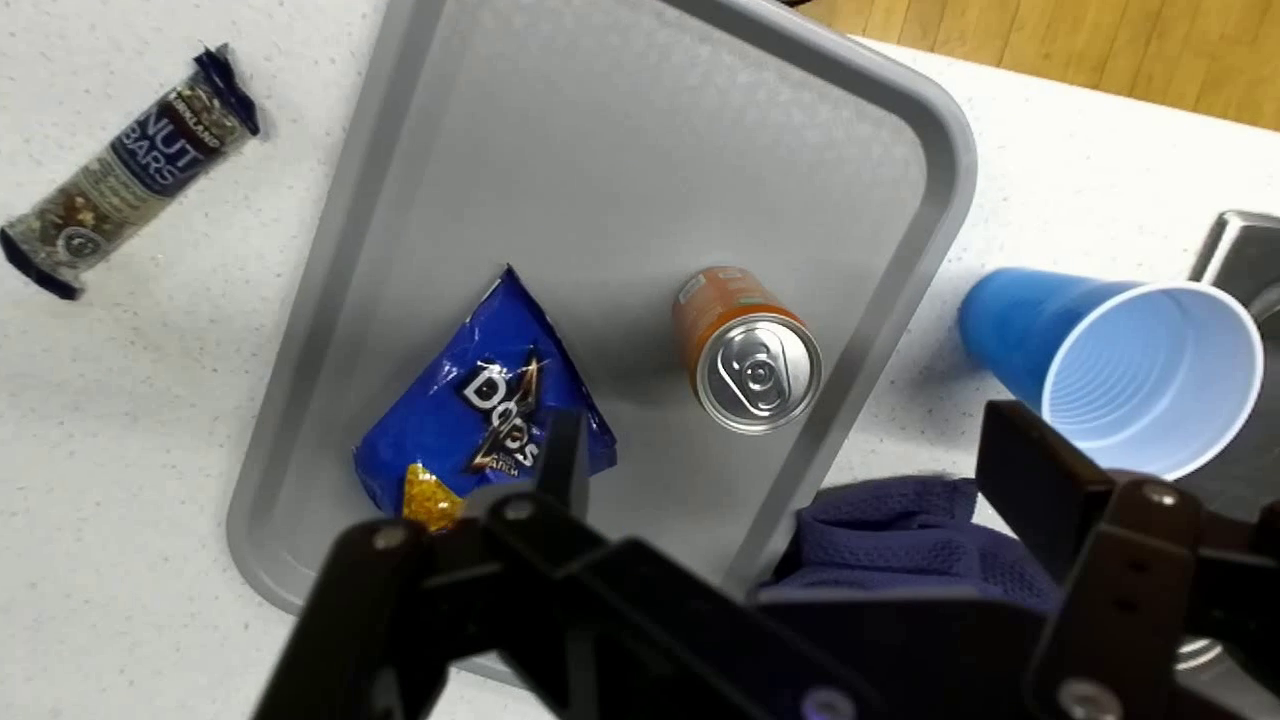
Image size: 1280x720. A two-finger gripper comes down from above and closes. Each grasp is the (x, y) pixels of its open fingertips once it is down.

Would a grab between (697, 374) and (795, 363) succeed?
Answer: No

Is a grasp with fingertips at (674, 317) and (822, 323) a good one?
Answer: Yes

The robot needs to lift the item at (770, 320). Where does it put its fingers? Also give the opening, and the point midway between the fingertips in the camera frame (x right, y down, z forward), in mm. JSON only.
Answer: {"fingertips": [[673, 394], [817, 308]], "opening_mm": 77, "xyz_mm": [45, 0, 335]}

